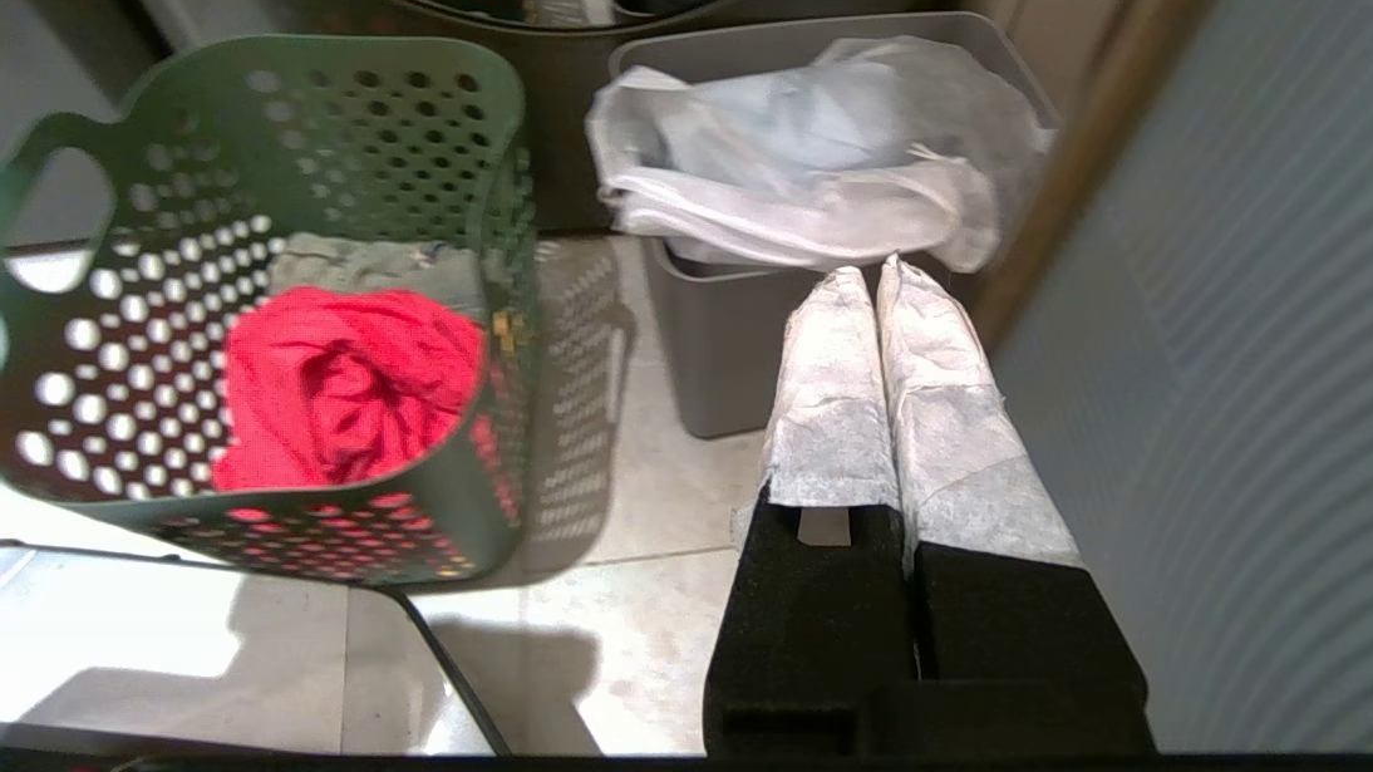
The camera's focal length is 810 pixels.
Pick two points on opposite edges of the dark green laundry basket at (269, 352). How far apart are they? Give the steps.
Real size ~ 40.1 cm
Opposite edges: (269, 37), (269, 570)
Size in pixels = 570 - 37 = 533 px
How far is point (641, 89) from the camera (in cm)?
59.2
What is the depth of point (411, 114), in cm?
69.0
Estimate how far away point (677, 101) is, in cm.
59.2
